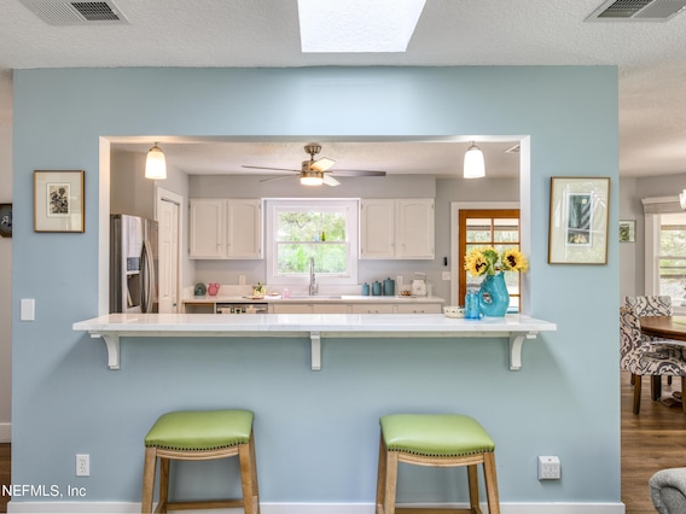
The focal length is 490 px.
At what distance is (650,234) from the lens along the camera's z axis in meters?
6.26

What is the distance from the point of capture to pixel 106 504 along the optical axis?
100 inches

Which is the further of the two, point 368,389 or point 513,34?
point 368,389

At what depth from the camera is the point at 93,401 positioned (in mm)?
2568

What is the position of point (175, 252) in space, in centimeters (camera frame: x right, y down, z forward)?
(-188, -5, 548)

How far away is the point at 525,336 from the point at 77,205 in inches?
94.9

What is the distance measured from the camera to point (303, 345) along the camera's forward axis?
258cm

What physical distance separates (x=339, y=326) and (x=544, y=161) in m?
1.38

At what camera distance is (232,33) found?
2.17m

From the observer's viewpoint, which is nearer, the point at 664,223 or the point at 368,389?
the point at 368,389

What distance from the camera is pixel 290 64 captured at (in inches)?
99.2

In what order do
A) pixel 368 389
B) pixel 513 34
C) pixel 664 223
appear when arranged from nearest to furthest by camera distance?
pixel 513 34
pixel 368 389
pixel 664 223

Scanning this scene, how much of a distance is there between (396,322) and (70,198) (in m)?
1.82

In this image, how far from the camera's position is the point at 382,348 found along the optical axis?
258cm

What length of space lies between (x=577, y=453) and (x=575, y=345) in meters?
0.56

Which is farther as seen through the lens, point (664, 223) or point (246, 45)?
point (664, 223)

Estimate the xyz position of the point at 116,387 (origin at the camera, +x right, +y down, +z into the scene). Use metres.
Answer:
(-1.20, 0.69, 2.57)

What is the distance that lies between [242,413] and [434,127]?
1.76 meters

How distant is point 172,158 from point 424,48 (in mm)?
3316

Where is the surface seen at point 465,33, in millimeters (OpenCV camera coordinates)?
(545, -997, 2175)

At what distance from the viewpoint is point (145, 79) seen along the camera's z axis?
257 cm

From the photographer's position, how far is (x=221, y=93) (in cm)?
257

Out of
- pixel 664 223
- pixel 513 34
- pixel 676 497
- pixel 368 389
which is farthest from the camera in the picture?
pixel 664 223
